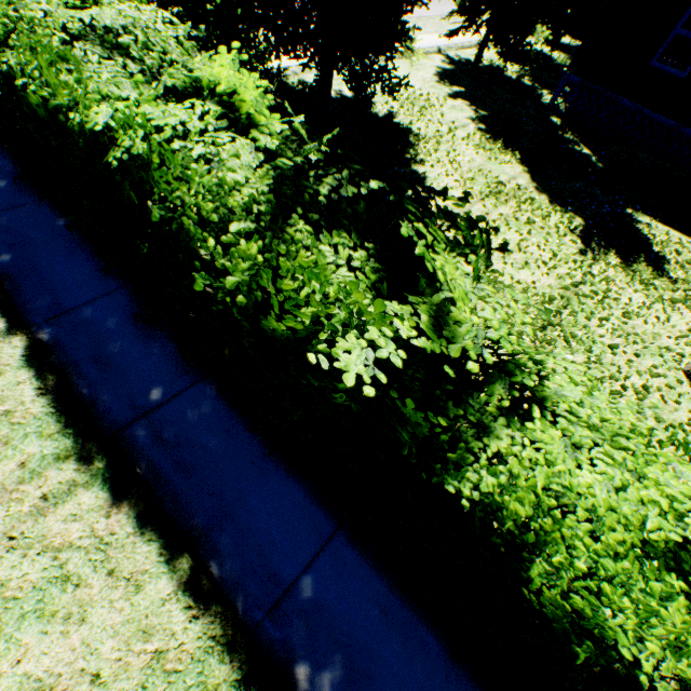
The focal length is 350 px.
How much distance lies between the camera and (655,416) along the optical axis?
16.4 feet

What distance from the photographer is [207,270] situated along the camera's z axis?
2.67 meters

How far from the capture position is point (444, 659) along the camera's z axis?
296 centimetres

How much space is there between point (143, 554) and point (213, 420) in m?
1.29

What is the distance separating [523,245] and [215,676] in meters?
7.81

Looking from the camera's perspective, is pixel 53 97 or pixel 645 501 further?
pixel 53 97

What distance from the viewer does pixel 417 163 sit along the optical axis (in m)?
8.20

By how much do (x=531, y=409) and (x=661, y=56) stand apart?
24248mm

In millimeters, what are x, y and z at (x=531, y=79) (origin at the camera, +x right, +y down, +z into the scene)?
(7564, -10808, 14031)

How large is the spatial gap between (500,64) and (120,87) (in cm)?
1719

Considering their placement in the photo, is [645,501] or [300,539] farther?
[300,539]

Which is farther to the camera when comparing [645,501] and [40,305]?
[40,305]

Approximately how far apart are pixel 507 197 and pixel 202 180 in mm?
7841

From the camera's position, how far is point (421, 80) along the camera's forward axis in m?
11.6

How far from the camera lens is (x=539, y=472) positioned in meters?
2.01

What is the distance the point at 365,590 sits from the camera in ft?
10.3

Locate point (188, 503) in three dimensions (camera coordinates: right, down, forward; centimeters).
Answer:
(-148, 150, 327)

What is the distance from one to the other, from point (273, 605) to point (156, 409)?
7.28ft

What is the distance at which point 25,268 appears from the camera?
174 inches

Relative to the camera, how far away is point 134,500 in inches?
126

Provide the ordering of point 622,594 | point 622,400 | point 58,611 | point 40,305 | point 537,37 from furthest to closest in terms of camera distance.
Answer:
1. point 537,37
2. point 622,400
3. point 40,305
4. point 58,611
5. point 622,594

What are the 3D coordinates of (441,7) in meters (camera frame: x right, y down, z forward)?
(5.33, -18.87, 19.27)

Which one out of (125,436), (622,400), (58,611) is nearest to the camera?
(58,611)
